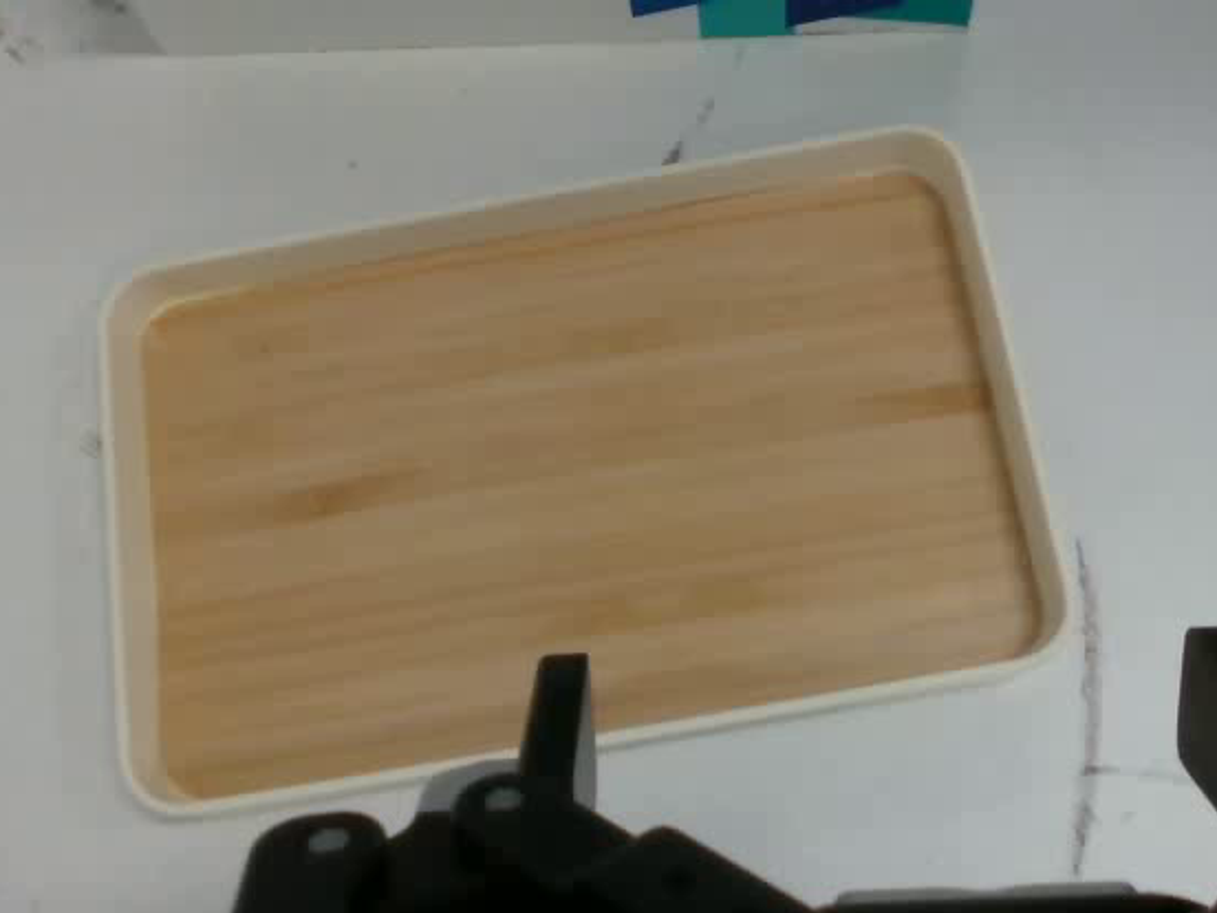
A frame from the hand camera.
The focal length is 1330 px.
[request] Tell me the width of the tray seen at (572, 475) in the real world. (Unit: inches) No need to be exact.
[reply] 7in
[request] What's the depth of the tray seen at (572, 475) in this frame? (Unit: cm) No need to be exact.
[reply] 44cm
